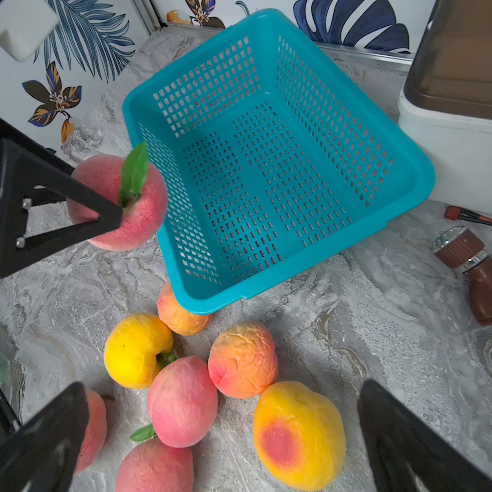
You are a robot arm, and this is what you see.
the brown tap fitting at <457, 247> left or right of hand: right
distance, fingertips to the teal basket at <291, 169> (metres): 0.357
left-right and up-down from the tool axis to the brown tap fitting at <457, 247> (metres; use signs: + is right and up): [0.229, -0.039]
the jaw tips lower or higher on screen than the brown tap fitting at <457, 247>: lower
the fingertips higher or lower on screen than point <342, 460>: higher
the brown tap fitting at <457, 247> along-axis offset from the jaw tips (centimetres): 18.1
